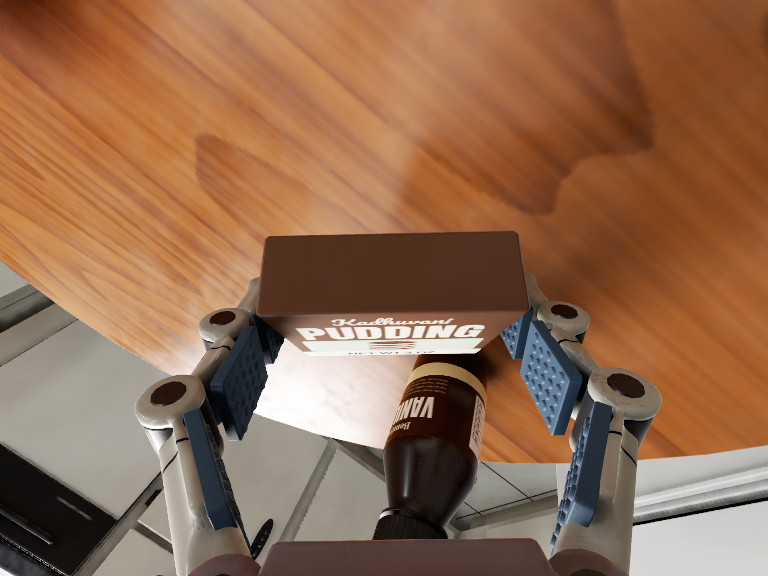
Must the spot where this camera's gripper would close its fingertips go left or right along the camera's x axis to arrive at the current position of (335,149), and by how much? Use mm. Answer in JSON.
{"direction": "left", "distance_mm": 30}

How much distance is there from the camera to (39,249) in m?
0.35

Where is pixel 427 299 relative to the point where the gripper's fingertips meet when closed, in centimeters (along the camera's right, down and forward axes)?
(1.0, -0.5, -3.0)

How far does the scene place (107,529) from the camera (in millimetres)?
1058

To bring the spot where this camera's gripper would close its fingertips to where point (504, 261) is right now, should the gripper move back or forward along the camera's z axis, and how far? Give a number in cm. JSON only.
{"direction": "back", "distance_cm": 2.6}

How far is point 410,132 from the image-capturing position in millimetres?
186

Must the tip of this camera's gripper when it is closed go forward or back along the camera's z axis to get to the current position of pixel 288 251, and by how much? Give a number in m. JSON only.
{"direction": "back", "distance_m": 0.023}

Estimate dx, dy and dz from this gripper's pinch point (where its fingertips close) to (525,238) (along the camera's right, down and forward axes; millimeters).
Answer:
(73, -35, 56)

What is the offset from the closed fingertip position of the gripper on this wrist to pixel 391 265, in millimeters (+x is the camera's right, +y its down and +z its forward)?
(-1, -16, -25)

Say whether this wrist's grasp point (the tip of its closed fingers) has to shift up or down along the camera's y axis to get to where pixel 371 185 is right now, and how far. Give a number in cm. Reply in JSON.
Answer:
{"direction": "up", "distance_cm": 6.7}

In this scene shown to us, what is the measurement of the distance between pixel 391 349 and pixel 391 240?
6.2cm

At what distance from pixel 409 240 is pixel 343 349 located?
0.07 metres

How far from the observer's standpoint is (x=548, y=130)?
0.17 metres

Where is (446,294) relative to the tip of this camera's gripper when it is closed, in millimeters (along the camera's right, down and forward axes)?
(16, -7, -29)

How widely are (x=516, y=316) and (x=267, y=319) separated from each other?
0.08 metres

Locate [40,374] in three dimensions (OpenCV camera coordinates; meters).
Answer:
(-1.123, 0.283, 1.190)

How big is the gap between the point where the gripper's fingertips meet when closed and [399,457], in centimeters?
9.3

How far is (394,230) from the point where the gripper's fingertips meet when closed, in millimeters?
90

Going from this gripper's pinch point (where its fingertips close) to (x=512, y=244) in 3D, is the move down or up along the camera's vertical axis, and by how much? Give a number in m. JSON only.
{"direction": "up", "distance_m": 0.022}

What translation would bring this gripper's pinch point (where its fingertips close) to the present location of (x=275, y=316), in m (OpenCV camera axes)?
(-0.036, 0.000, -0.029)
